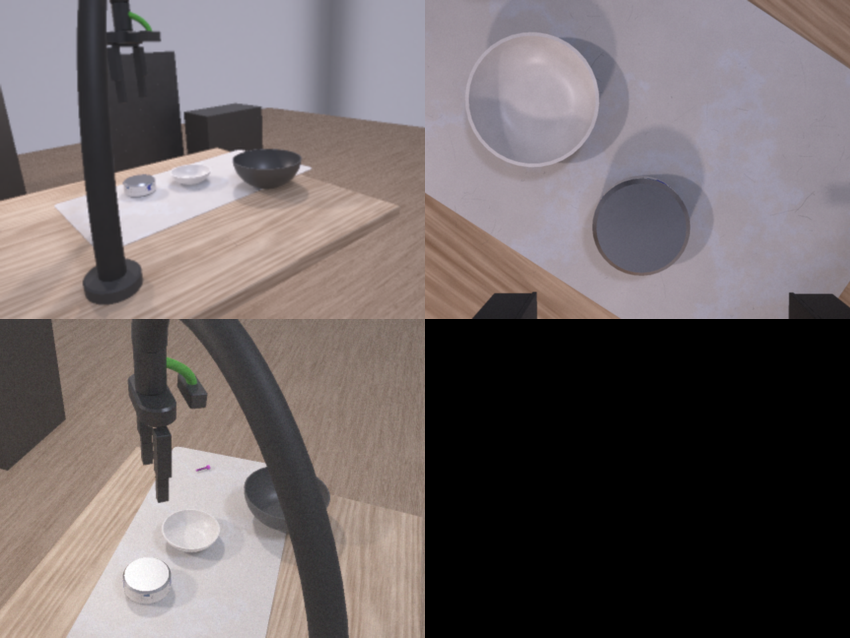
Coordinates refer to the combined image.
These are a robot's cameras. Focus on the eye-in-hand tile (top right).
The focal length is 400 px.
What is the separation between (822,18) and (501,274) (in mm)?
386

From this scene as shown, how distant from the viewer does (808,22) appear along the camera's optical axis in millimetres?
370

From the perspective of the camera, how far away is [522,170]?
0.370m

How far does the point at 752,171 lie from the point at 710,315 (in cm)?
14.3

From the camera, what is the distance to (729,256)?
37.7 centimetres

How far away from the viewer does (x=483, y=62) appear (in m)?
0.337

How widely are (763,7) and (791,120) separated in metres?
0.108

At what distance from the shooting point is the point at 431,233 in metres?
0.374

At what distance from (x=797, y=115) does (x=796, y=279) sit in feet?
0.509

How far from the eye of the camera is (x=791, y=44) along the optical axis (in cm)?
36.9

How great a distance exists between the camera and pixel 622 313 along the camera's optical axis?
378mm

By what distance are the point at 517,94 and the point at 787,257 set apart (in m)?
0.295

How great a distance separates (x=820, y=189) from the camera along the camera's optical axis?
1.231ft

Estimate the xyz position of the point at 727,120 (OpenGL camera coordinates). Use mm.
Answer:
(84, 36, -371)

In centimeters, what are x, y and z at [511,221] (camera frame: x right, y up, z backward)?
(-11.9, -5.8, -37.2)

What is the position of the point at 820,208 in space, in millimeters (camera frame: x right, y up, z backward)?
(172, -46, -376)

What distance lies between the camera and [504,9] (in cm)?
36.4
